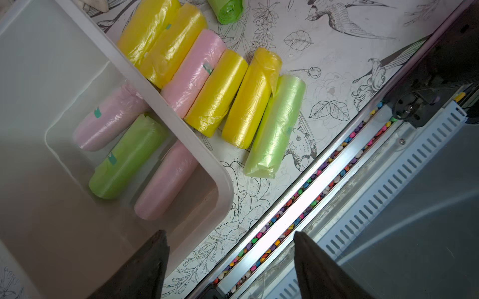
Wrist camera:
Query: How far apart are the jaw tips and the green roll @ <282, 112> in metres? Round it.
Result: About 0.20 m straight-line.
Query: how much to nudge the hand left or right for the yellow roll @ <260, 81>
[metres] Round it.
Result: That's 0.04 m right.
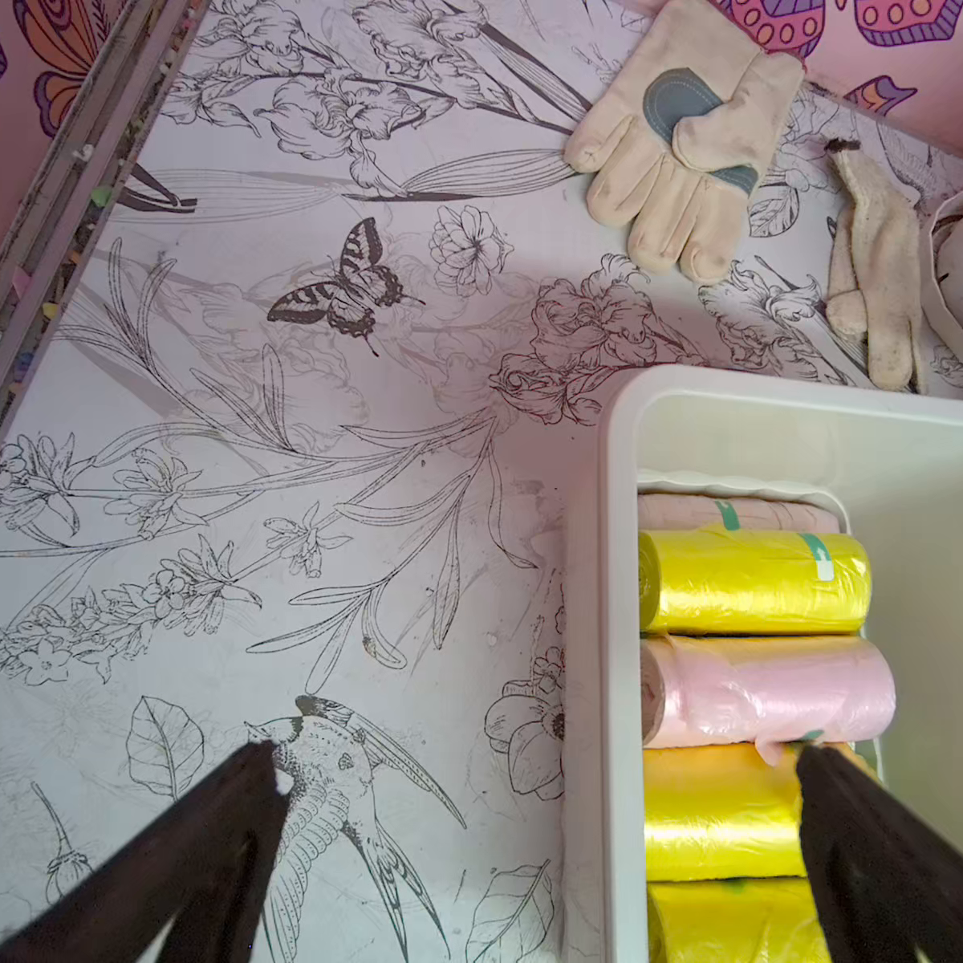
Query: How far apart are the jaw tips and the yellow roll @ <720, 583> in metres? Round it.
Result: About 0.18 m straight-line.
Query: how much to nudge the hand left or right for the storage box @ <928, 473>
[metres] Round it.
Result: That's 0.20 m right.
